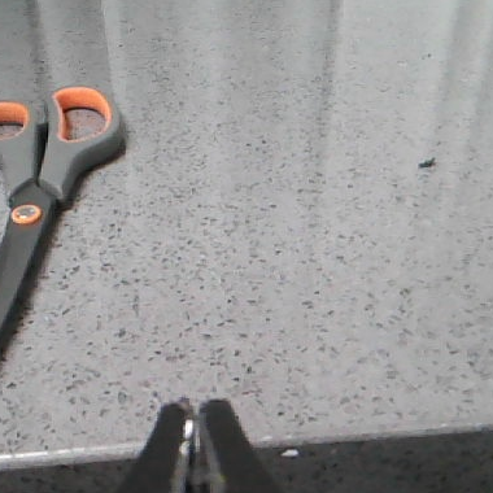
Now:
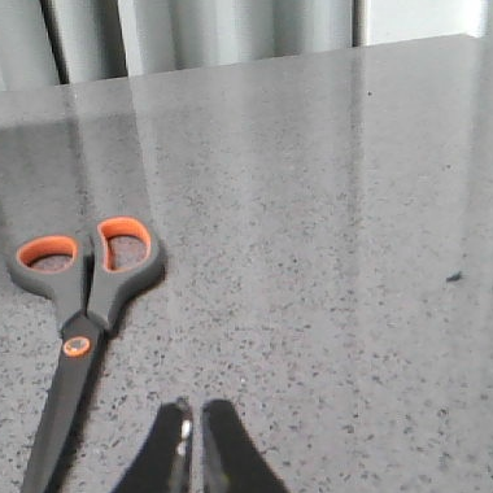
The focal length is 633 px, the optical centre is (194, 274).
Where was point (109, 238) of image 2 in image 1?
[66, 109]
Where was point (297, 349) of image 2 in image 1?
[261, 227]
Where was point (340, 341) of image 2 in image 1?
[306, 221]
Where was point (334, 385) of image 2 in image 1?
[296, 263]
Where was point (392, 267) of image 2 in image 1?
[364, 152]
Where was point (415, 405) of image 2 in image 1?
[378, 284]
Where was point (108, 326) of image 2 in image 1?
[61, 196]
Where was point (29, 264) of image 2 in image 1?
out of view
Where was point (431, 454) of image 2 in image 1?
[391, 330]
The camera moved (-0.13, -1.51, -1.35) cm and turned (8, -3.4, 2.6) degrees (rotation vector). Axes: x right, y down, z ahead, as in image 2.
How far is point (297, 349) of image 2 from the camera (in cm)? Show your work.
In image 1: (261, 227)
Lens distortion: small
With the camera's turn undone = (261, 227) rotated by (-8, 3.4, -2.6) degrees = (299, 312)
Parallax in y = 312 - 349 = -37 px
Pixels from centre = 312 - 274 = 38 px
Depth = (focal length * move down - pixels from centre * move ahead) / parallax = (633 * (-1.51) - 38 * (-1.35)) / (-37) = (-955.83 - (-51.3)) / (-37) = -904.53 / (-37) = 24.4 cm
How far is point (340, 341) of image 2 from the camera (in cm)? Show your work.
In image 1: (306, 221)
Lens distortion: small
With the camera's turn undone = (306, 221) rotated by (-8, 3.4, -2.6) degrees = (344, 303)
Parallax in y = 303 - 341 = -38 px
Pixels from centre = 303 - 274 = 29 px
Depth = (focal length * move down - pixels from centre * move ahead) / parallax = (633 * (-1.51) - 29 * (-1.35)) / (-38) = (-955.83 - (-39.15)) / (-38) = -916.68 / (-38) = 24.1 cm
